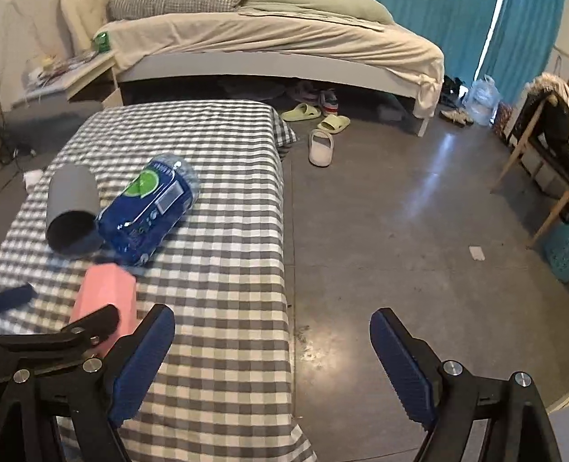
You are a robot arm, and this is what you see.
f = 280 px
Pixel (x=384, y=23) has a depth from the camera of 146.6 centimetres.
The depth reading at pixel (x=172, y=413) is 17.8 centimetres.
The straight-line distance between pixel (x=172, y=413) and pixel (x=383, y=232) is 98.7 centimetres.
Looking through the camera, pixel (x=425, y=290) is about 87.9 centimetres away.
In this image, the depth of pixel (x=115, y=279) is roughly 20.3 centimetres.
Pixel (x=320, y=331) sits 77.5 centimetres from the camera.
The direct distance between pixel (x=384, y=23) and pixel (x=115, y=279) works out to 213.2 centimetres.
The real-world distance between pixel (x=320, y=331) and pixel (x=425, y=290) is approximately 41.3 centimetres.
